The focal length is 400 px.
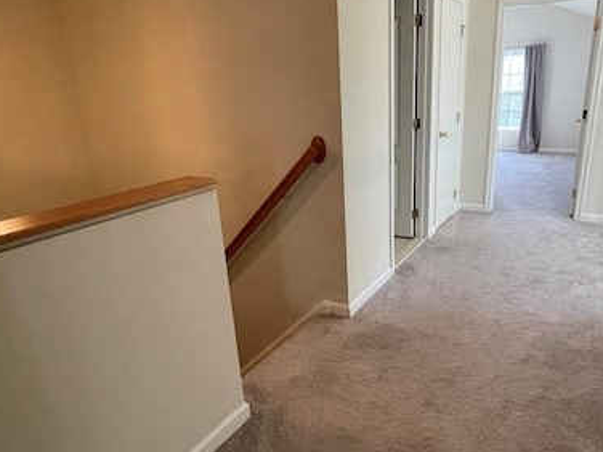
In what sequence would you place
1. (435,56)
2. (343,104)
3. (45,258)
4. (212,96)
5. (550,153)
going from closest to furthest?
(45,258) < (343,104) < (212,96) < (435,56) < (550,153)

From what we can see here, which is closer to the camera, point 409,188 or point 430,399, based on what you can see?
point 430,399

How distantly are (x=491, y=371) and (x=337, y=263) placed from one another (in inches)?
37.9

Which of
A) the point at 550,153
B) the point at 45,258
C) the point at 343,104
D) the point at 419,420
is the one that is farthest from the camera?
the point at 550,153

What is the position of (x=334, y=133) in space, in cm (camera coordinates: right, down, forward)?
(19, -47, 202)

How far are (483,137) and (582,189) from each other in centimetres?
106

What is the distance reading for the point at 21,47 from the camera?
2.86m

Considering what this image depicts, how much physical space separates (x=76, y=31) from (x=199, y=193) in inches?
90.2

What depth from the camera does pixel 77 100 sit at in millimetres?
3147

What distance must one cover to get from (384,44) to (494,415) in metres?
1.99

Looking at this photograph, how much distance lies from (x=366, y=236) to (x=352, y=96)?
84 cm

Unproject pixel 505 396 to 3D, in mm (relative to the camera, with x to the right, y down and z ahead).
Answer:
(889, 734, 1608)

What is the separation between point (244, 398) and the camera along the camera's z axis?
178 cm

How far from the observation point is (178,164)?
2.75 metres

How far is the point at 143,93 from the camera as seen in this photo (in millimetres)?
2737

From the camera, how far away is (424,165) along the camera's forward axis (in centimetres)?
319

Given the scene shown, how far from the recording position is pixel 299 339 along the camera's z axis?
2.20m

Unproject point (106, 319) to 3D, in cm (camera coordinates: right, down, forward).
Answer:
(-53, 26, 119)

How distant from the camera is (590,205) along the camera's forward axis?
136 inches

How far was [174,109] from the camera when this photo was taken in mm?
2612

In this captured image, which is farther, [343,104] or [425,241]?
[425,241]

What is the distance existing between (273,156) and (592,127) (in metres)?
3.02

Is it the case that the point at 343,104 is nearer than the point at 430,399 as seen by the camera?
No
